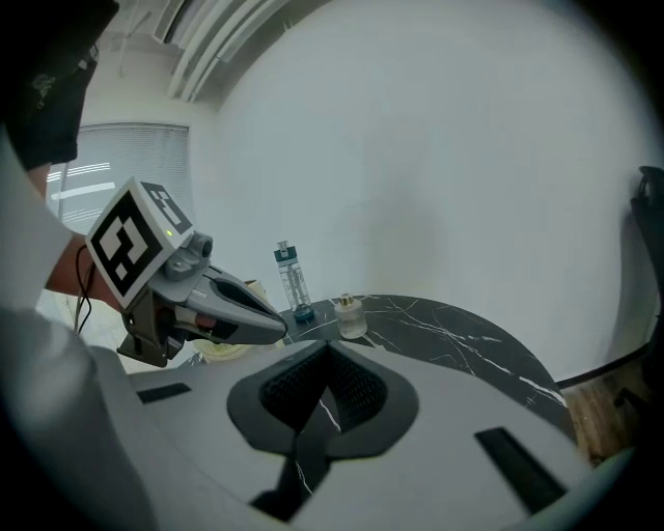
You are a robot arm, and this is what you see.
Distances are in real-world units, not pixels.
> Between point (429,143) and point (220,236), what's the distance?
1.226 m
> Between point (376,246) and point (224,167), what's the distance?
1.061 m
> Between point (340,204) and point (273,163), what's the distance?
0.441 m
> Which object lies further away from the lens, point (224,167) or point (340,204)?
Point (224,167)
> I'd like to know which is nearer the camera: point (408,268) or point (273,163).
Point (408,268)
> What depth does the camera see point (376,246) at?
0.594 m
